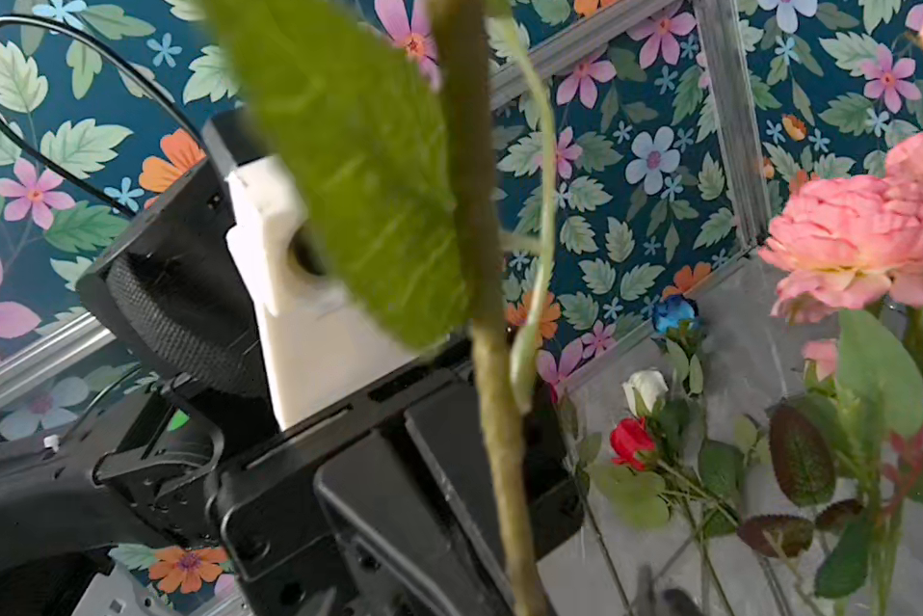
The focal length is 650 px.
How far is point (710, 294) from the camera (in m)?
0.932
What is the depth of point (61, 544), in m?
0.317
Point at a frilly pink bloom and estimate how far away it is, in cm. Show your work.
Location: (870, 237)
Edge pixels: (862, 175), (879, 298)
Apparent size = √((879 − 862)² + (298 − 175)²) = 124 px
Real size ≈ 4.4 cm
Depth = focal length × real size ÷ apparent size = 650 × 4.4 ÷ 124 = 23.1 cm
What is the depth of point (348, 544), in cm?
16.1
